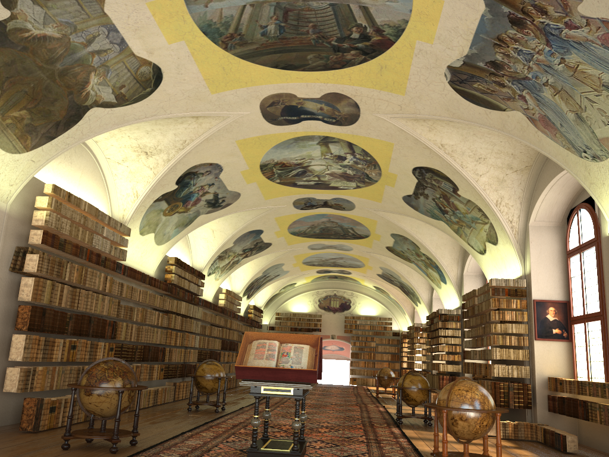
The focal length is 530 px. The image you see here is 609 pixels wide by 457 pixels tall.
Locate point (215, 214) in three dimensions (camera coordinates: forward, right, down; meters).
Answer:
(18.76, -3.16, -0.87)

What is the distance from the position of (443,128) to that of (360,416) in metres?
8.55

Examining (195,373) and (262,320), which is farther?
(262,320)

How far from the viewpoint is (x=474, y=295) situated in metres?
15.3

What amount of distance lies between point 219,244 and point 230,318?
305 inches

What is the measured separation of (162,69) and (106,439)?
22.3ft

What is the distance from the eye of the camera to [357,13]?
29.8 ft

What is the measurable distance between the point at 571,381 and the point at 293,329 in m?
27.9

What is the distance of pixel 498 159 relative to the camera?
12919 mm

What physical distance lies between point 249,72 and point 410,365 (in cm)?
2286

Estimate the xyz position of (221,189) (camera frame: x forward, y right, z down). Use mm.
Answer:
(17029, -2679, -1599)

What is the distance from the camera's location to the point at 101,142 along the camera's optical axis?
43.5 ft

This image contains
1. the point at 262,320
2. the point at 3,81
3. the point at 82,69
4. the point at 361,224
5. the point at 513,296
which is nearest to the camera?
the point at 3,81

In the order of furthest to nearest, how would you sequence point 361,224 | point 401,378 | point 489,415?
point 361,224, point 401,378, point 489,415

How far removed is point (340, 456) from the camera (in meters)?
8.86

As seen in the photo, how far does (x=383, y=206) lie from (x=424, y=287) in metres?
11.0

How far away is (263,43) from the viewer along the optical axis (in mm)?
10164

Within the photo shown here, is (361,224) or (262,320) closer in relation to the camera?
(361,224)

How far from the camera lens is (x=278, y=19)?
947cm

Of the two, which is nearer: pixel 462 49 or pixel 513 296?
pixel 462 49

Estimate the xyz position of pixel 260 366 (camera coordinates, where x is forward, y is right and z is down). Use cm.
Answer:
(797, -67, 192)

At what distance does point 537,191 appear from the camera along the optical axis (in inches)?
514

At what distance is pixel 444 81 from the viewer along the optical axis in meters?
10.2
